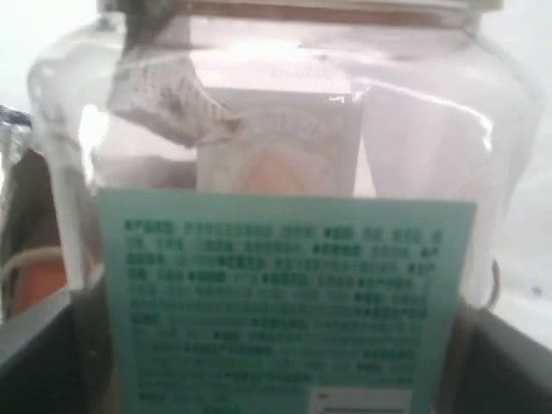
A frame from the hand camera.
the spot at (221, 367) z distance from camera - 6 centimetres
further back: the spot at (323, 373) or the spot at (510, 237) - the spot at (510, 237)
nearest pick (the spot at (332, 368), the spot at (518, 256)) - the spot at (332, 368)
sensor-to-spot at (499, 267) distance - 59 centimetres
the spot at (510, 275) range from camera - 58 centimetres
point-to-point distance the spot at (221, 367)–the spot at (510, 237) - 61 centimetres
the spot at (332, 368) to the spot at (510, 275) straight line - 61 centimetres
